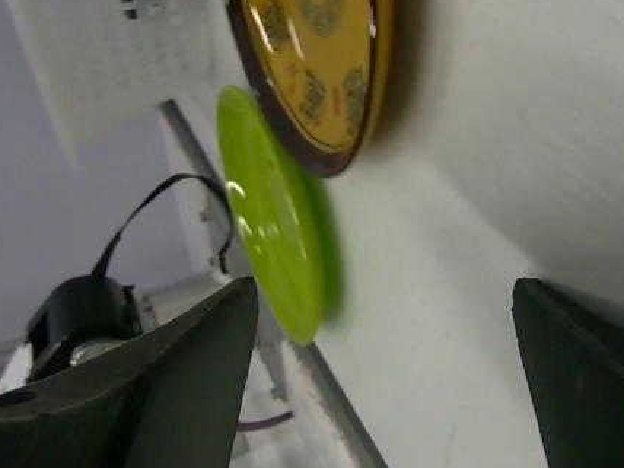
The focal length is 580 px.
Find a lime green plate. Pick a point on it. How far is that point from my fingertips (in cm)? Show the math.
Where the fingertips would meet: at (387, 295), depth ~ 14.9 cm
Lime green plate: at (266, 187), depth ~ 33.5 cm
Forward = object depth - fingertip depth = 33.5 - 14.9 = 18.6 cm
Right of the fingertips ~ -7.3 cm
Down from the fingertips ~ -3.4 cm
Total distance = sqrt(forward**2 + right**2 + down**2) = sqrt(18.6**2 + (-7.3)**2 + (-3.4)**2) = 20.3 cm
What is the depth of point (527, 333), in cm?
14.6
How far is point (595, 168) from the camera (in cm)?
12.1
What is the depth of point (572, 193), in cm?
12.9
